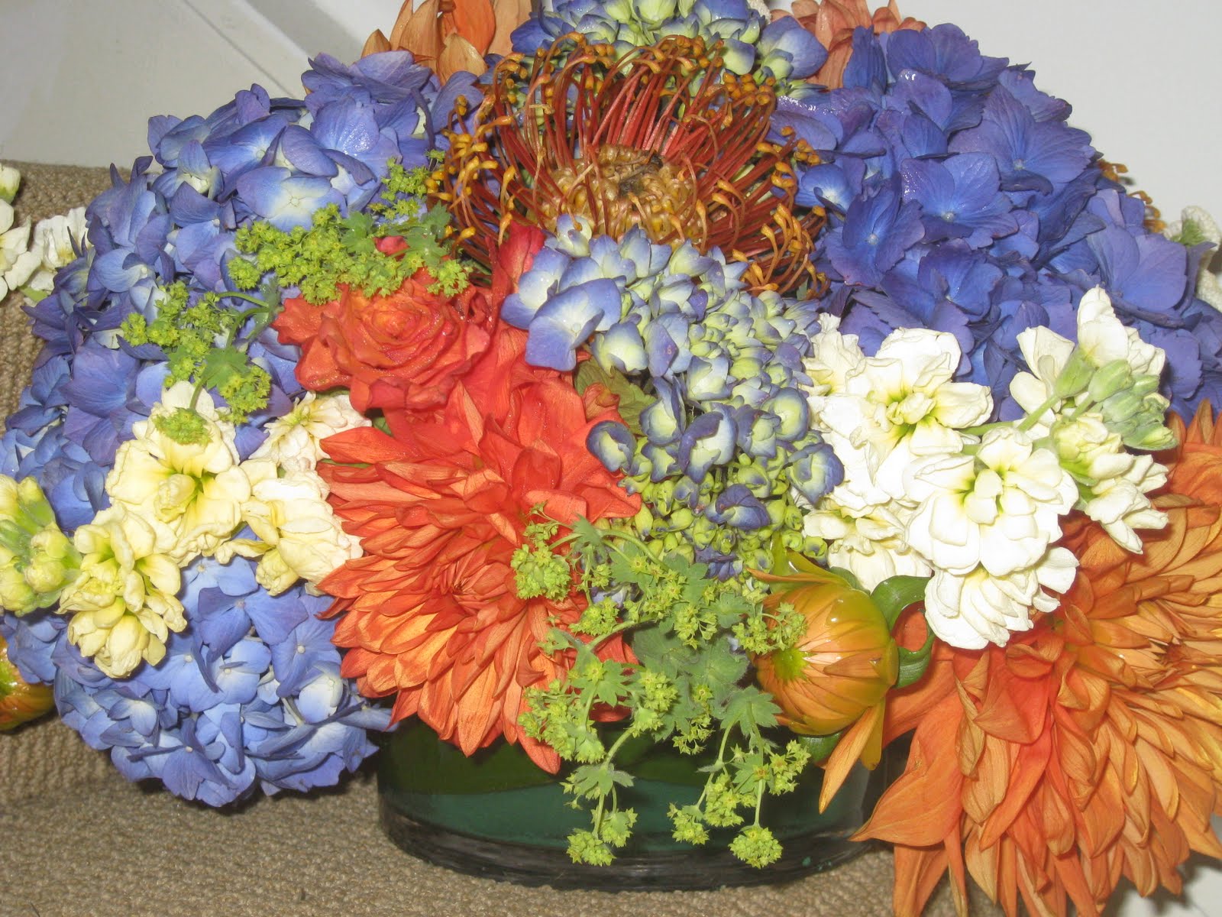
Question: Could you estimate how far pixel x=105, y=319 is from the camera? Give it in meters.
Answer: 0.525 meters.

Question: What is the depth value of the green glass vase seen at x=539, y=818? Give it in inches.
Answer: 21.6 inches.

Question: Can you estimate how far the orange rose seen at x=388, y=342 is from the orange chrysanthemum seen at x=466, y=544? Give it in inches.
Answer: 2.3 inches.

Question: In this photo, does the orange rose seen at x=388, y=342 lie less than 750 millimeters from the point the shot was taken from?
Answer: Yep.

